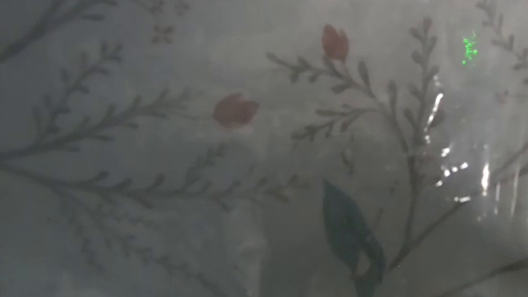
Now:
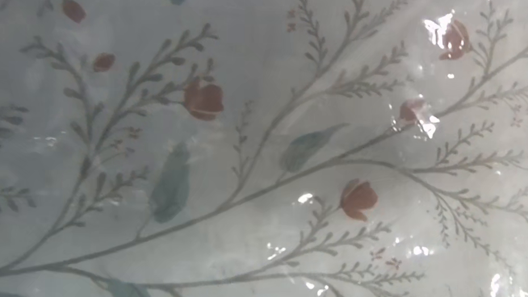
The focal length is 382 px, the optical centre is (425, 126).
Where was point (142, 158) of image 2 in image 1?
out of view
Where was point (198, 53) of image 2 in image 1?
out of view
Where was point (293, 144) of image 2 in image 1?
out of view
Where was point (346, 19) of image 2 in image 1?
out of view
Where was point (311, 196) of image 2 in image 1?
out of view
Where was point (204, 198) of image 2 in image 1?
out of view
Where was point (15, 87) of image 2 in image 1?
out of view
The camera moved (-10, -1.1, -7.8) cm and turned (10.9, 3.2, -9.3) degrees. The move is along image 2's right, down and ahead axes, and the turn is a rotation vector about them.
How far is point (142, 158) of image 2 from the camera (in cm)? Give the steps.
Same point in image 1: out of view, so can't triangulate
Depth ≈ 15.5 cm
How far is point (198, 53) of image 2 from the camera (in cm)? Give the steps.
Same point in image 1: out of view, so can't triangulate
Depth ≈ 15.7 cm
